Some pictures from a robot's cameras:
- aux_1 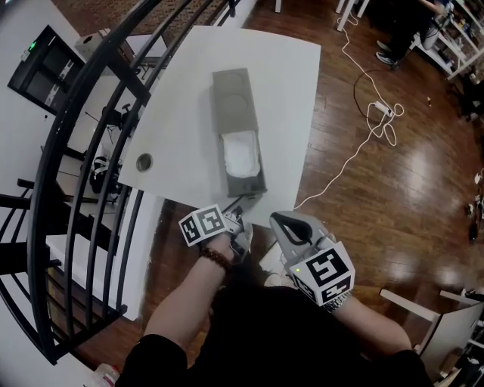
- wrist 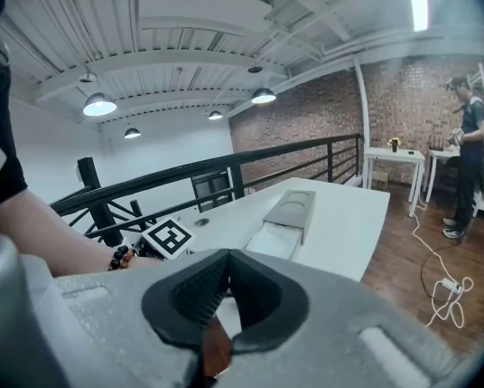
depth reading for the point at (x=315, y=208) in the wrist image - 0.51 metres
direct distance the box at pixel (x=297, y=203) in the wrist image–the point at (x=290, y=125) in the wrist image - 3.77 metres
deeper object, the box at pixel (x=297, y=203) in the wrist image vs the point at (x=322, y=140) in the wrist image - the point at (x=322, y=140) in the wrist image
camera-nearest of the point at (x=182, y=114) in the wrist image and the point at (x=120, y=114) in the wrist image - the point at (x=120, y=114) in the wrist image
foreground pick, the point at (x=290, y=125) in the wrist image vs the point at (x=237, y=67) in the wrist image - the point at (x=237, y=67) in the wrist image
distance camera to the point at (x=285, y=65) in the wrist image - 2.60 metres
